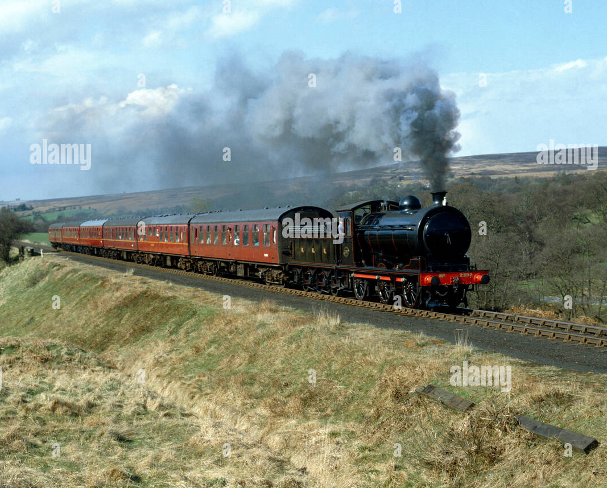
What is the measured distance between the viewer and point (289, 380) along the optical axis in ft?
46.7

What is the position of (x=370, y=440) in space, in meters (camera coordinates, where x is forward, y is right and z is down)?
(10.38, 1.23, 3.63)

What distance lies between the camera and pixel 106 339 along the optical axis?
2493cm

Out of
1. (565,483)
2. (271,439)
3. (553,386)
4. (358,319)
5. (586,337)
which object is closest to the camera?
(565,483)

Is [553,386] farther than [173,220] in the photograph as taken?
No

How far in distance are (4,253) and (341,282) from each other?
60.7 meters

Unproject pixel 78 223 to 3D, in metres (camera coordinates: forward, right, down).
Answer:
(68.84, -27.14, -2.42)

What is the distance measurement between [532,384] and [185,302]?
17065 mm

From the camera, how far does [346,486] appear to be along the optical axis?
9039mm

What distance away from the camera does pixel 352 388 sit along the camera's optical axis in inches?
494

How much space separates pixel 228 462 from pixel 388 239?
1231cm

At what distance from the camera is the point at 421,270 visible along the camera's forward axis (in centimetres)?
1886

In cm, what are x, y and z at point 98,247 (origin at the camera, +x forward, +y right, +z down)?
(5877, -2110, 34)

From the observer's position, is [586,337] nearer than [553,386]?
No

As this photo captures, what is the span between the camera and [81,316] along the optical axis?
30162 mm

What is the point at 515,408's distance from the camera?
924 cm

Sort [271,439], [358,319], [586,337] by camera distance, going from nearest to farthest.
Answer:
[271,439] < [586,337] < [358,319]

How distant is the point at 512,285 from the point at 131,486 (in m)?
35.2

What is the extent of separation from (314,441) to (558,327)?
8763mm

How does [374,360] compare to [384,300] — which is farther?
[384,300]

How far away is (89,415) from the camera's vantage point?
39.2 feet

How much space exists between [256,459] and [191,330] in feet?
38.5

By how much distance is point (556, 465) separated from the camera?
7.66m
